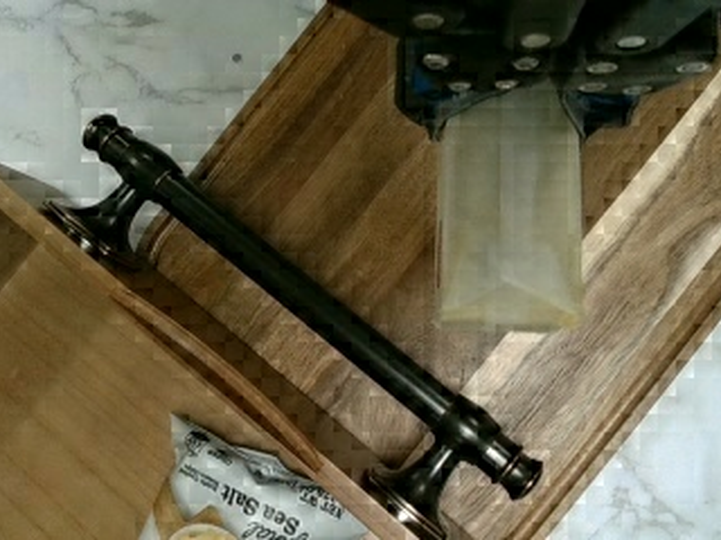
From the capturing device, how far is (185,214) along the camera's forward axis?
0.39m

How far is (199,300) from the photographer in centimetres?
45.4

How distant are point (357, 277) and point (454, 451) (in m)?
0.13

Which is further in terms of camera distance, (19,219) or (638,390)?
(638,390)

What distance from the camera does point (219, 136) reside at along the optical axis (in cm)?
48.1

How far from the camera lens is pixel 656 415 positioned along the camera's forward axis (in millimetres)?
424

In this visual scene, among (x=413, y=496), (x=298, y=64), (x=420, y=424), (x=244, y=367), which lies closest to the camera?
(x=413, y=496)

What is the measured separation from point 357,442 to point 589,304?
6.44 inches

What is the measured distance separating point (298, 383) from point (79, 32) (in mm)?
299

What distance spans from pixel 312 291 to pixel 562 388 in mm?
164

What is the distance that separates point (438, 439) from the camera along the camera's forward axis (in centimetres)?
36.5

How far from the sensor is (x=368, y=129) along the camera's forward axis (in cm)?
45.4

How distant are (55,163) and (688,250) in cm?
42.3

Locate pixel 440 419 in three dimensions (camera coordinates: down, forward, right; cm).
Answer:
(7.8, 36.2, 4.2)

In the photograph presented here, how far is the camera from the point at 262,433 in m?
0.36

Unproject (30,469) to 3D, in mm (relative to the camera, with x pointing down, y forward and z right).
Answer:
(127, 451, -211)

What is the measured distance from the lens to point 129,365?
1.474 feet

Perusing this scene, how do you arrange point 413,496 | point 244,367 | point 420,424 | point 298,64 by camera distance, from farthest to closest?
point 298,64 → point 420,424 → point 244,367 → point 413,496

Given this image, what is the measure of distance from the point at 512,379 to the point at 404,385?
0.09m

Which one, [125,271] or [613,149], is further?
[613,149]

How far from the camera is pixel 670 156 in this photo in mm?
426

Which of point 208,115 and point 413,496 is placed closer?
point 413,496

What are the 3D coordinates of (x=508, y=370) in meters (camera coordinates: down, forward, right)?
(0.061, 0.425, 0.090)
